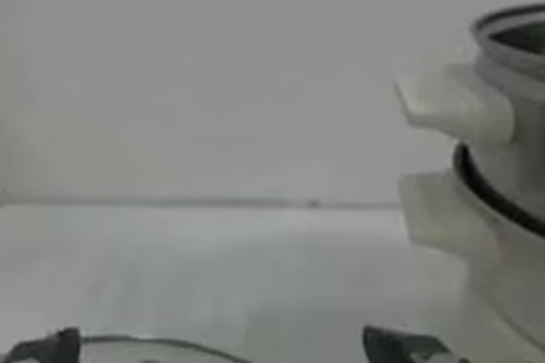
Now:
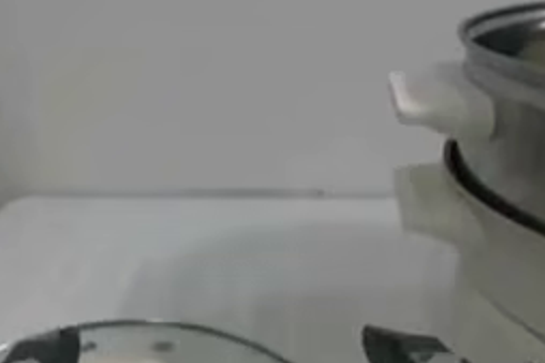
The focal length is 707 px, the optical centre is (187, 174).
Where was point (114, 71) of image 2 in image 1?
[103, 73]
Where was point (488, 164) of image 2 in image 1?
[503, 171]
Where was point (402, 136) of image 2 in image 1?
[406, 144]
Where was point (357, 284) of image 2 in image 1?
[355, 298]
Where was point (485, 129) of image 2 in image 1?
[504, 131]
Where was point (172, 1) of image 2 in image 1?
[164, 0]
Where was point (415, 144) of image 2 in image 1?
[421, 155]
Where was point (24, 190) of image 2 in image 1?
[8, 195]
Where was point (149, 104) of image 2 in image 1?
[139, 107]
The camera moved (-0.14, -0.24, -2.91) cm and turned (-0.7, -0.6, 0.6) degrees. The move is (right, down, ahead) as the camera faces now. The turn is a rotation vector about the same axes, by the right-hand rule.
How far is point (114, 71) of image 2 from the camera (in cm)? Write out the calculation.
Match in image 1: (103, 73)
Lens distortion: small
Corrected for the turn = (103, 73) rotated by (0.7, 0.6, -0.6) degrees = (109, 65)
Shift in y = 65 − 71 = -6 px, too small to triangulate
Estimated depth ≈ 72.1 cm
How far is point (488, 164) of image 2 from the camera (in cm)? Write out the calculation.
Match in image 1: (503, 171)
Lens distortion: small
Corrected for the turn = (503, 171) rotated by (0.7, 0.6, -0.6) degrees = (512, 159)
Shift in x = 512 − 488 = 24 px
Pixels from centre = 512 − 187 = 325 px
Depth = (focal length × move right − pixels from centre × move ahead) ÷ shift = (707 × (-0.14) − 325 × (-2.91)) ÷ 24 = (-98.98 − (-945.75)) ÷ 24 = 846.77 ÷ 24 = 35.3 cm
